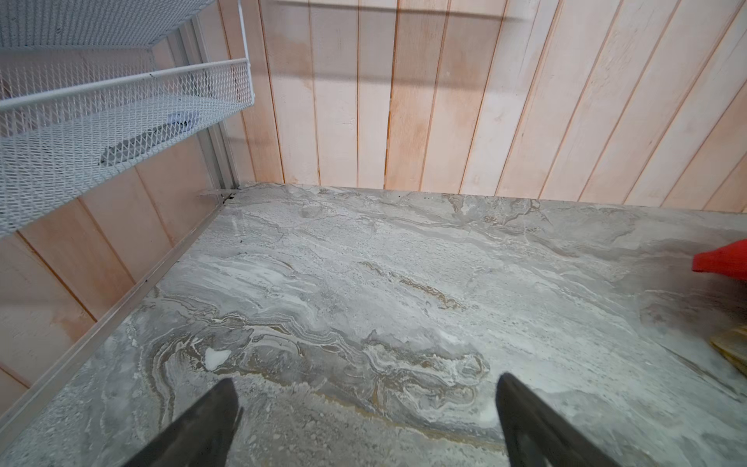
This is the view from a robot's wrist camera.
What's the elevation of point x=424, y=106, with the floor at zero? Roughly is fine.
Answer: 12 cm
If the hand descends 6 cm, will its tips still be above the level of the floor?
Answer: yes
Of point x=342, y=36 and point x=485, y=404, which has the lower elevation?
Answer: point x=485, y=404
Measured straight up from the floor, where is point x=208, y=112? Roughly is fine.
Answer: 14 cm
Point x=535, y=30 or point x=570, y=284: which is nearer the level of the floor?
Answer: point x=570, y=284
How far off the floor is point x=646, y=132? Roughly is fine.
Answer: 10 cm
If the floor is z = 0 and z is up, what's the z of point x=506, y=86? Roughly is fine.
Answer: 15 cm
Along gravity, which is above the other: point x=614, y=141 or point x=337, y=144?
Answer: point x=614, y=141
